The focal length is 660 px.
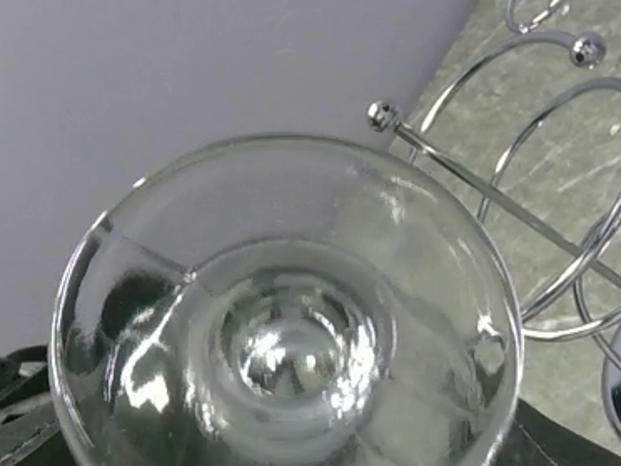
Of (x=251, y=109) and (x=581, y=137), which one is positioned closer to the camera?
(x=581, y=137)

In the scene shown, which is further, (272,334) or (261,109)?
(261,109)

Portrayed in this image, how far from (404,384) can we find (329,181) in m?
0.036

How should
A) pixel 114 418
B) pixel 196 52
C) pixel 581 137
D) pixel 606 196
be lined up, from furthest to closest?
pixel 196 52
pixel 581 137
pixel 606 196
pixel 114 418

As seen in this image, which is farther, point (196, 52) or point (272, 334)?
point (196, 52)

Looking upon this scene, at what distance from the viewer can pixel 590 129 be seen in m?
0.594

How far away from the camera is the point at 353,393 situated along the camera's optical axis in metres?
0.096

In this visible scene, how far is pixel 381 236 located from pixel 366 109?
0.801 m

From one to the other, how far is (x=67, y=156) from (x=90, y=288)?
74.1 cm

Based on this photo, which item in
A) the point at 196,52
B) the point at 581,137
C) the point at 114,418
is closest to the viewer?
the point at 114,418

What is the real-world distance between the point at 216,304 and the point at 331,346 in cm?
1.9

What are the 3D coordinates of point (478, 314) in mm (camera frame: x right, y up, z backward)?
(26, -13, -100)

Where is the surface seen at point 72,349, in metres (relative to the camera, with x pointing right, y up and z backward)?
(-0.035, -0.017, -0.096)

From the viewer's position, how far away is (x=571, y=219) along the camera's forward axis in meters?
0.566

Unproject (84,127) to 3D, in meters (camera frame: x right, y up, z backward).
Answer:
(-0.264, 0.122, -0.784)

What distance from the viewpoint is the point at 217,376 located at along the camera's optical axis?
3.84 inches

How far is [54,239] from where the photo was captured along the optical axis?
81.4 cm

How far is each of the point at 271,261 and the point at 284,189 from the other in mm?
13

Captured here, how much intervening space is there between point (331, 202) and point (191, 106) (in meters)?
0.737

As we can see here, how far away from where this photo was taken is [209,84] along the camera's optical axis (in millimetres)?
814

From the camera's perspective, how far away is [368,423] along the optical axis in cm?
9.4

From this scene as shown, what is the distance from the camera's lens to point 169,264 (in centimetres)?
10.3

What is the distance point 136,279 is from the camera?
0.334ft
